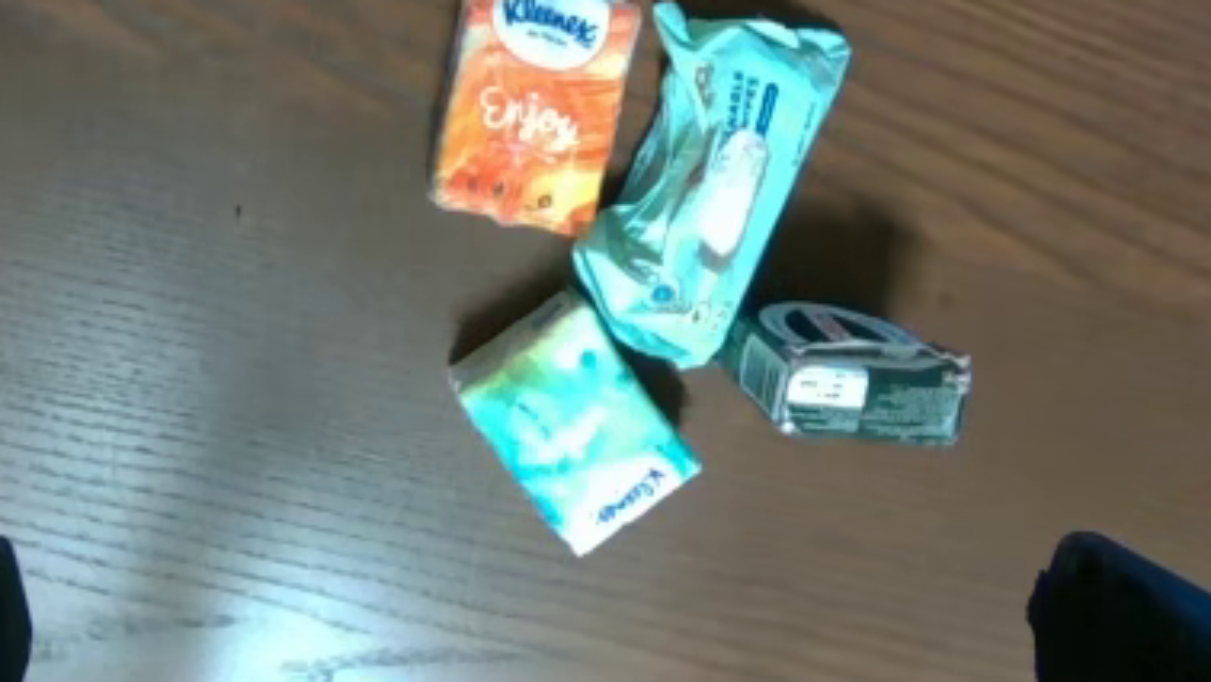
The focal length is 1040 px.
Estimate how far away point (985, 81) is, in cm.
37.6
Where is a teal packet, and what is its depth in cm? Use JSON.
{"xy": [674, 244], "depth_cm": 32.9}
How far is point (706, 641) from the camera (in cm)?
39.7
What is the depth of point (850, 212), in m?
0.38
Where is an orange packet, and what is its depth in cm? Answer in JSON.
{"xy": [546, 33], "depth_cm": 31.3}
